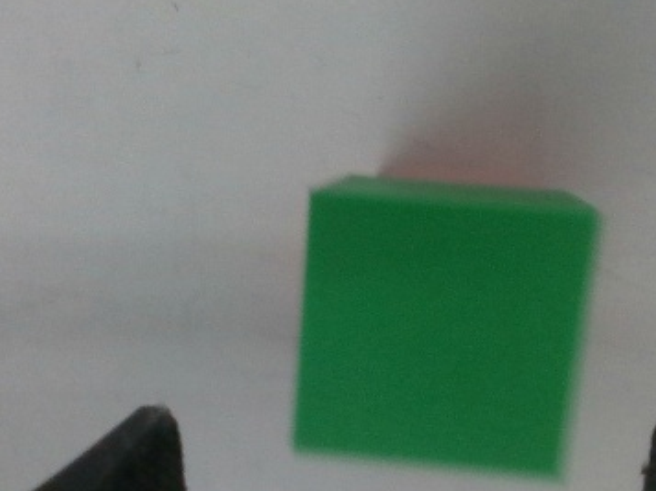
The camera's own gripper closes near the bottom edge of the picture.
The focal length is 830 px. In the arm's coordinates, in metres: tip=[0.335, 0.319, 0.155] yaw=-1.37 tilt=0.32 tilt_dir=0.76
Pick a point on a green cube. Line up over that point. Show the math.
Green cube: pixel (443, 324)
Spot straight below the gripper: (438, 403)
Gap right in the picture: about 0.001 m
Gap up in the picture: about 0.014 m
Picture right, in the arm's axes = (cos(yaw), sin(yaw)) = (cos(-1.37), sin(-1.37)) = (0.199, -0.980)
Picture up, in the arm's axes = (-sin(yaw), cos(yaw)) = (0.980, 0.199)
Move = gap right * picture right + gap up * picture up = 0.001 * (0.199, -0.980) + 0.014 * (0.980, 0.199) = (0.014, 0.002) m
Goal = tip + move = (0.335, 0.319) + (0.014, 0.002) = (0.349, 0.321) m
Distance to move = sqrt(0.014^2 + 0.002^2) = 0.014 m
Lined up to begin with (within 0.02 m)? 0.014 < 0.02, so yes
